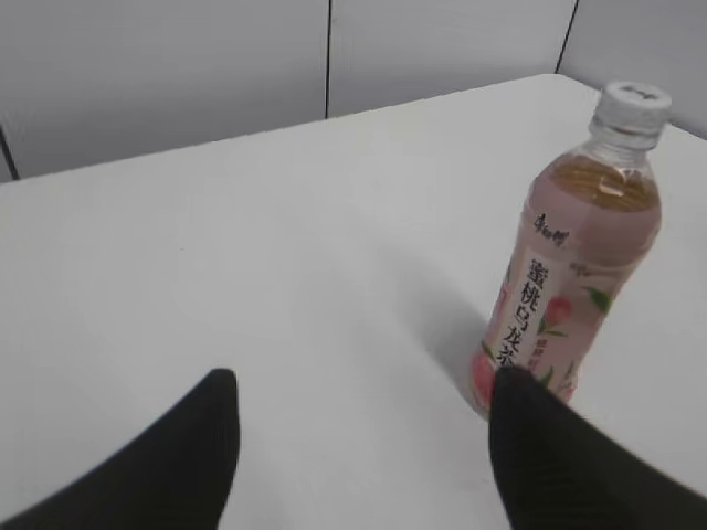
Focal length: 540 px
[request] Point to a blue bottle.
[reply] I'd need a view that shows the blue bottle, and this one doesn't.
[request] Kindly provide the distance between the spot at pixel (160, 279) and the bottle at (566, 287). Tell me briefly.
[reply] Straight line: 283 millimetres.
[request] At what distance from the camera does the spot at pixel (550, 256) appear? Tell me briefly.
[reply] Roughly 270 millimetres from the viewpoint.
